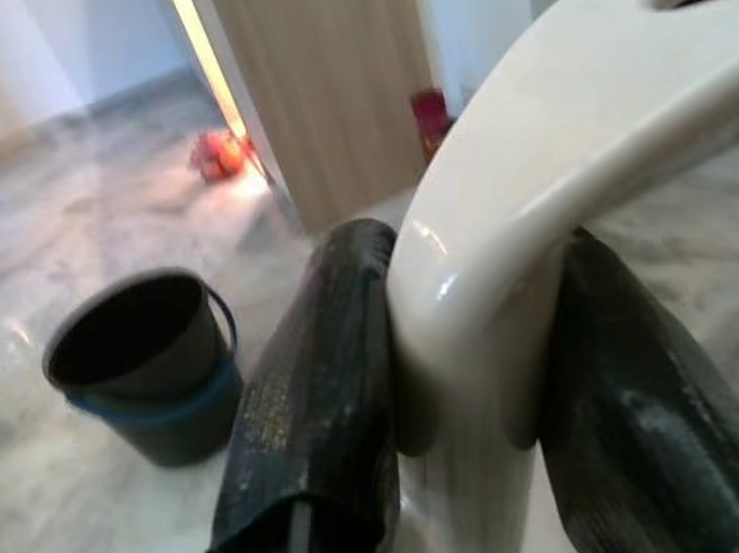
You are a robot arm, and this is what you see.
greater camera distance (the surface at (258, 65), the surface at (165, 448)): The surface at (258, 65)
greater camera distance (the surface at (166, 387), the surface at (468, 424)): The surface at (166, 387)
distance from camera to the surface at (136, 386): 890 millimeters
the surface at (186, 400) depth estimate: 946 millimeters
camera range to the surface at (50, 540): 1013 millimeters
